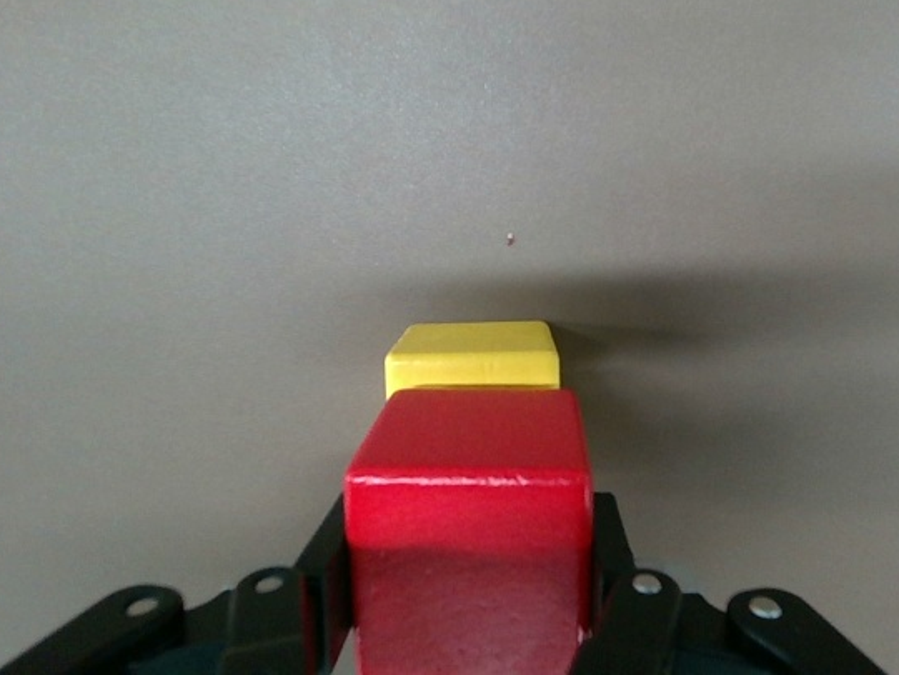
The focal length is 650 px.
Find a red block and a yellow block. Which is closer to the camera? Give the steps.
Red block: at (468, 482), depth ≈ 12.8 cm
Yellow block: at (438, 354), depth ≈ 18.6 cm
Depths: 12.8 < 18.6
Answer: red block
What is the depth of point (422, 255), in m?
0.225
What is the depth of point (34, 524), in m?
0.237
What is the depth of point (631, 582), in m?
0.115
